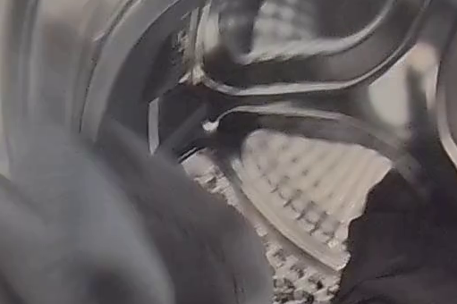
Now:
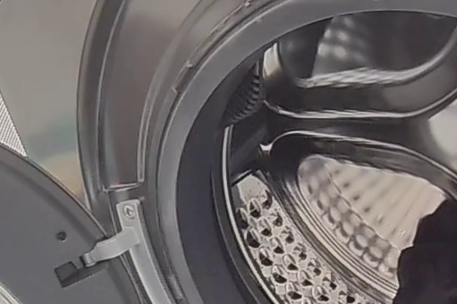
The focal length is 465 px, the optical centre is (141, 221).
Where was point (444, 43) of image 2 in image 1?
[379, 10]
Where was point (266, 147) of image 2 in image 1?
[211, 126]
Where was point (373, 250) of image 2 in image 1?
[324, 225]
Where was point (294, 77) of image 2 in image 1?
[235, 53]
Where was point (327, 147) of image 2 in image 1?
[272, 123]
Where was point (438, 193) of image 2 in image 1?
[386, 163]
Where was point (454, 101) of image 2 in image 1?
[391, 67]
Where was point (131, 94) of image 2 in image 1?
[52, 69]
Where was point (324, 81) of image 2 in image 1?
[265, 56]
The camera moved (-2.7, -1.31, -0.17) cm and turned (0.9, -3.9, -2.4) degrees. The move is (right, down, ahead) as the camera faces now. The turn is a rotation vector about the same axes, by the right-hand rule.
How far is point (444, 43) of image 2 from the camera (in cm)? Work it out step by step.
In image 1: (379, 10)
Lens distortion: too large to triangulate
Depth ≈ 37.6 cm
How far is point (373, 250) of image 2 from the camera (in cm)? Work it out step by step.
In image 1: (324, 225)
Lens distortion: too large to triangulate
Depth ≈ 55.1 cm
